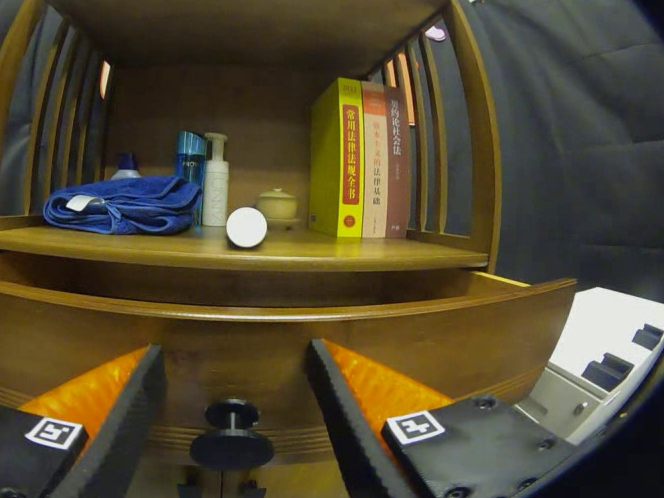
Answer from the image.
the small yellowish lidded pot at (277,204) depth	552 mm
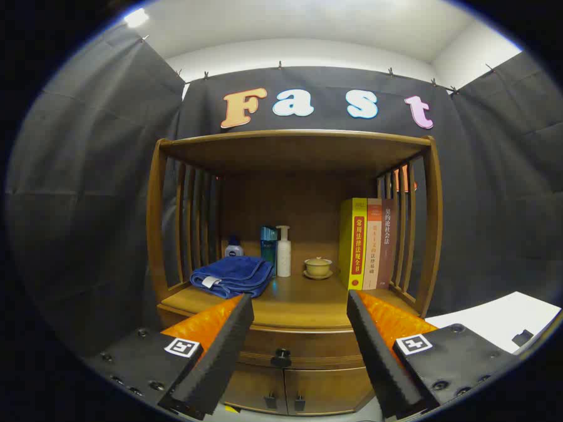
the wooden cabinet at (295,230) depth	697 mm
